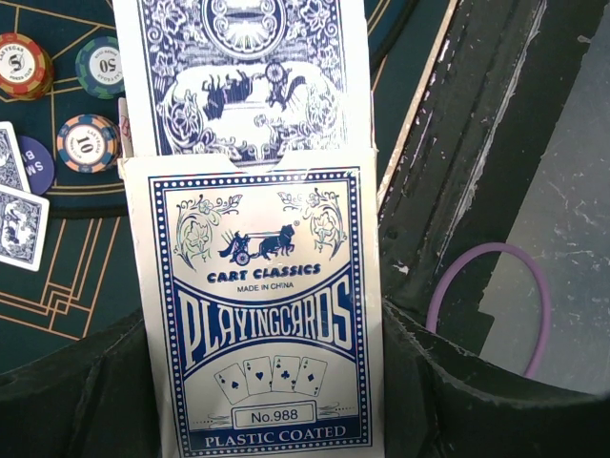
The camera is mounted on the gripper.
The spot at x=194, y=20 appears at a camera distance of 10.1 centimeters.
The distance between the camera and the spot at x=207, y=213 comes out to 10.2 centimeters.
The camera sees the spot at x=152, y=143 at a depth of 10.1 centimeters.
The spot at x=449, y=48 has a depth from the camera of 32.6 centimeters.
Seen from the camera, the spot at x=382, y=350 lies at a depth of 9.0 centimeters.
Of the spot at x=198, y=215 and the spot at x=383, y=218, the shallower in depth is the spot at x=198, y=215.
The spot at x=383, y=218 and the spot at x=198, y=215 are 25.4 centimeters apart.
